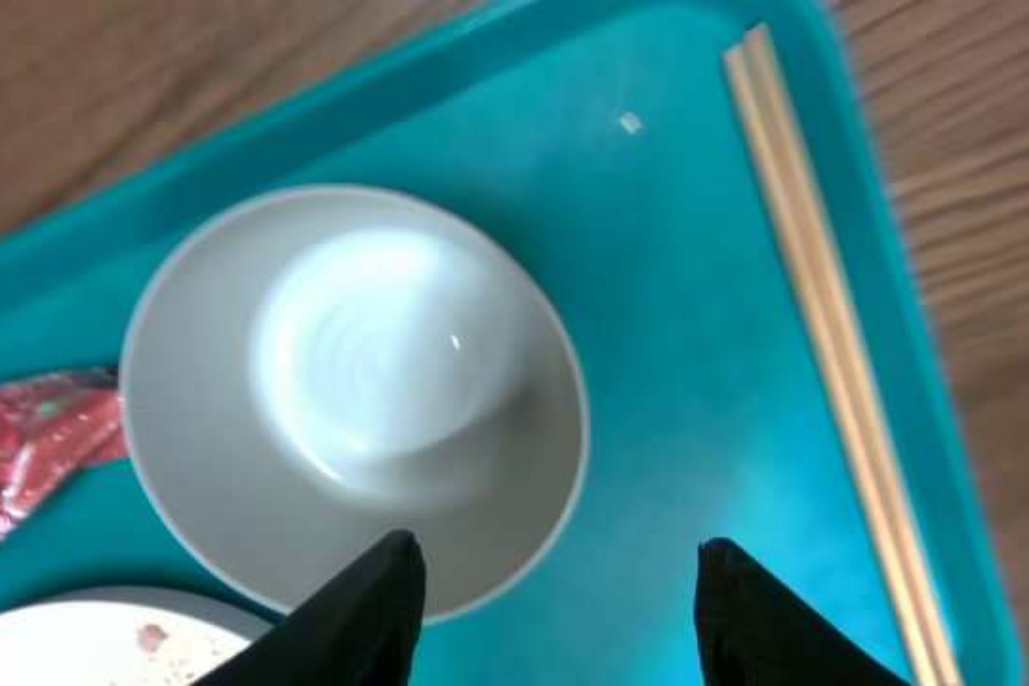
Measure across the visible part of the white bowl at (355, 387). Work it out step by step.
Actual size ≈ 12.0 cm
Edge pixels: (121, 386), (587, 416)
Apparent size = √((587 − 121)² + (416 − 386)²) = 467 px
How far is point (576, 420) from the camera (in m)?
0.176
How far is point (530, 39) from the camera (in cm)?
17.3
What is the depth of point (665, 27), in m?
0.176
